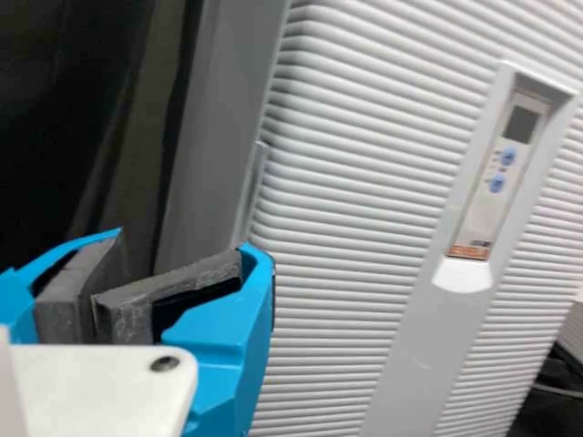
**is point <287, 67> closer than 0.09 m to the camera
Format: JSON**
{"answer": false}

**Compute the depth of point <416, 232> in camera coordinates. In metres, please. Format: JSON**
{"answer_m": 0.262}

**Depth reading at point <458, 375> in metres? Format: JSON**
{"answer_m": 0.333}

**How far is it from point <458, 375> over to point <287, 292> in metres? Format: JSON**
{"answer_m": 0.182}

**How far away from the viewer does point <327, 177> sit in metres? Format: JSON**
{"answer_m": 0.228}

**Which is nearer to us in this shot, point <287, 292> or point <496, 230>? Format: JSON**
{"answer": "point <287, 292>"}

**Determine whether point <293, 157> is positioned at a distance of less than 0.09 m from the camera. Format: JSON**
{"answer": false}

